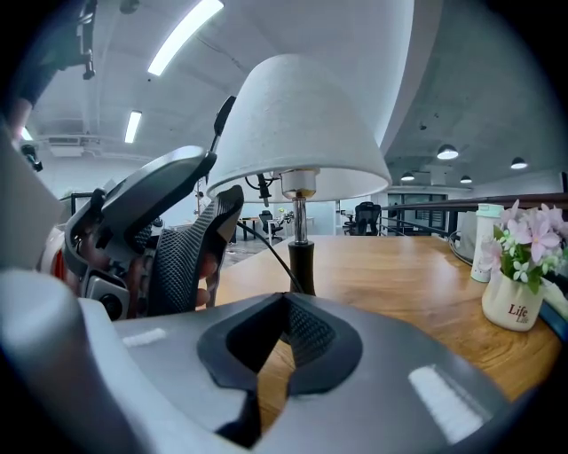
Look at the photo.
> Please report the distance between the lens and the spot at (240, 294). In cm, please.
The spot at (240, 294) sits about 26.8 centimetres away.
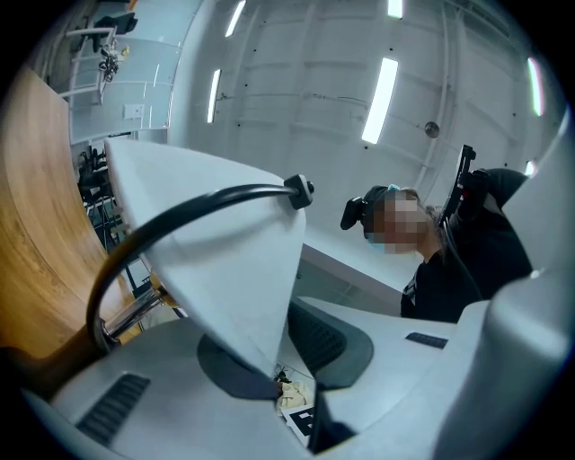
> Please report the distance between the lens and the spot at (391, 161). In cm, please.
The spot at (391, 161) sits about 171.0 centimetres away.
